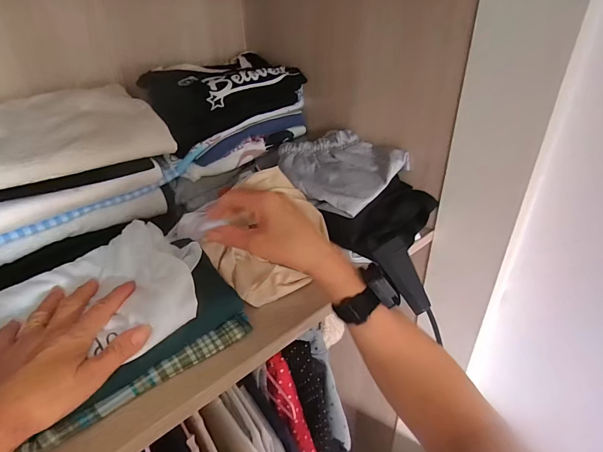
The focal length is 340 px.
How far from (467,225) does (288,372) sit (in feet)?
1.238

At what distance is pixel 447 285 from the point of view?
0.559 metres

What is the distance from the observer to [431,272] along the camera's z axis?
57.7cm

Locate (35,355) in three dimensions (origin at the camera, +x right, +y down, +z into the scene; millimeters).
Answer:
(-215, 104, 275)

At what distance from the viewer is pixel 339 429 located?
0.681m

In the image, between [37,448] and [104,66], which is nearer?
[37,448]

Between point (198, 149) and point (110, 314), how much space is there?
29.7 centimetres

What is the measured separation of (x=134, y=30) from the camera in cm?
59.9

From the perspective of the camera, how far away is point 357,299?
0.318 meters

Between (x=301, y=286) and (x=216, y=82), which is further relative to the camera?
(x=216, y=82)

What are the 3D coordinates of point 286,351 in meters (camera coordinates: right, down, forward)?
(-0.025, 0.218, 0.589)

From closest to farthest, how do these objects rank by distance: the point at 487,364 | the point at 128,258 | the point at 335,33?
the point at 128,258, the point at 335,33, the point at 487,364

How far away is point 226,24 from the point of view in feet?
2.249

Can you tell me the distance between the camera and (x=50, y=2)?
518 millimetres

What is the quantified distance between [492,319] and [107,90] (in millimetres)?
807

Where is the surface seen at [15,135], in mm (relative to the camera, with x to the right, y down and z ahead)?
(-358, -114, 426)

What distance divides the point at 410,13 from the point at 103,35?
0.498 meters

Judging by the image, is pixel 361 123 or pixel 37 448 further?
pixel 361 123

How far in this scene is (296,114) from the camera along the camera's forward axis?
65.1cm

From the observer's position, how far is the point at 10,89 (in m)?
0.523

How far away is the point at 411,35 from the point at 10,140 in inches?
21.16

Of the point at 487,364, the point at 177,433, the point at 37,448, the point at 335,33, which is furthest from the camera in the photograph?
the point at 487,364

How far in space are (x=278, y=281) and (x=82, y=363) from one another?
0.711 feet
